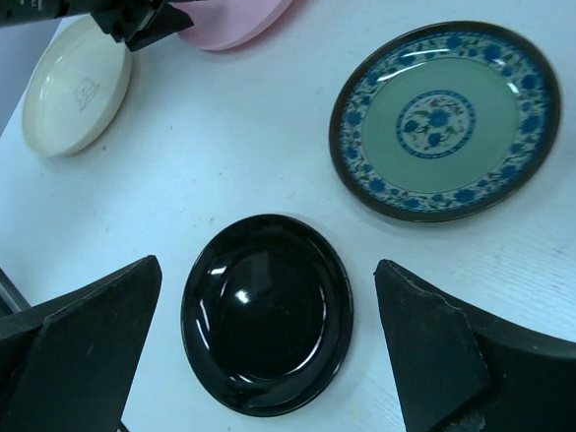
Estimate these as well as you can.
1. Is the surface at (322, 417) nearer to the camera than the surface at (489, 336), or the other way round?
the surface at (489, 336)
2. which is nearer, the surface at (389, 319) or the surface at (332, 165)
the surface at (389, 319)
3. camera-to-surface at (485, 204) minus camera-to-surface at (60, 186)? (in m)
-0.238m
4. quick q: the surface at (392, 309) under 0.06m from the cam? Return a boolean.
false
